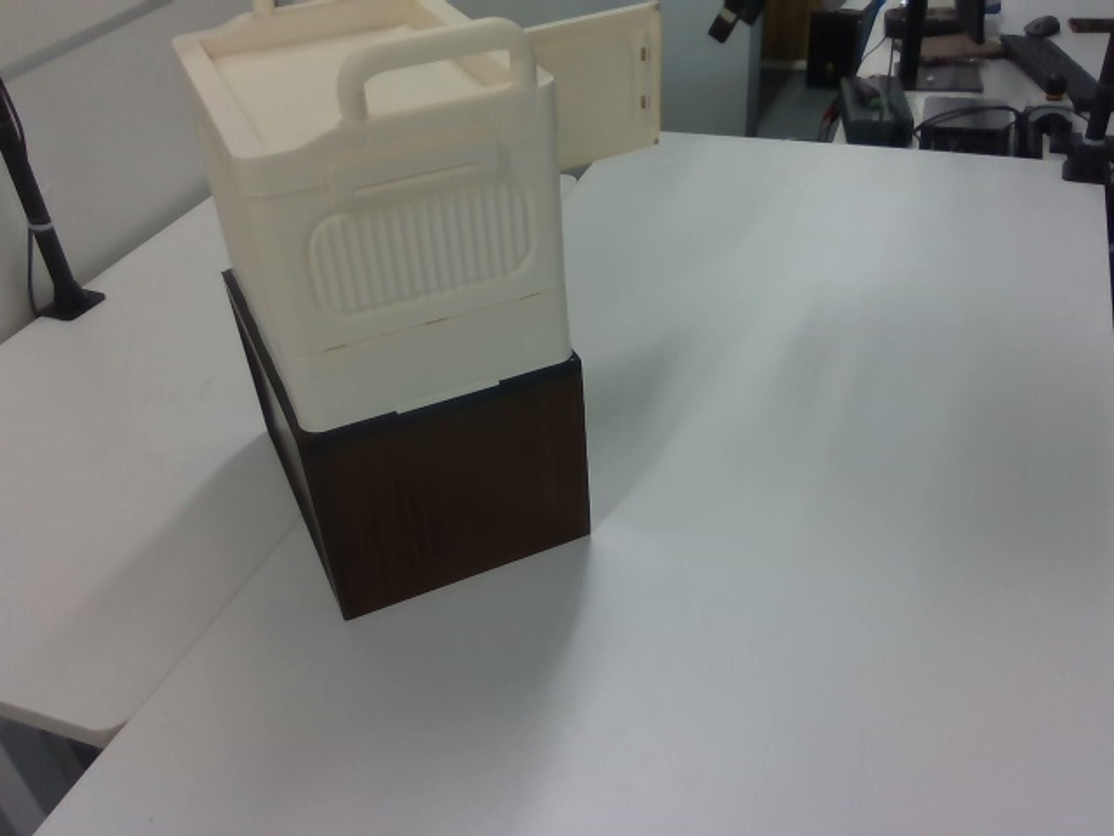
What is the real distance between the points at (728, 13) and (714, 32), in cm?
2.6
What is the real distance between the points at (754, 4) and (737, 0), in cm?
11.9
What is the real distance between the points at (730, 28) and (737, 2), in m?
0.041
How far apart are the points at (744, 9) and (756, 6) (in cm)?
10.3
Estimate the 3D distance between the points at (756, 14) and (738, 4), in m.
0.124
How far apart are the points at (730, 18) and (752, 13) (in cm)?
10.1
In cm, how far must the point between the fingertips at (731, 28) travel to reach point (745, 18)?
4.3
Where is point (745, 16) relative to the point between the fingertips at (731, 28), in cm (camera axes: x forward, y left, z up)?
2.9, -2.1, 2.5
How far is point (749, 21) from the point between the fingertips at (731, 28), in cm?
4.4
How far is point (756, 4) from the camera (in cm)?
121.1
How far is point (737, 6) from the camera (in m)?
1.106
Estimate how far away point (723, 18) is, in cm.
113.6
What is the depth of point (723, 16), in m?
1.135
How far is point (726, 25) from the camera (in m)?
1.138
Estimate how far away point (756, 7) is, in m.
1.213
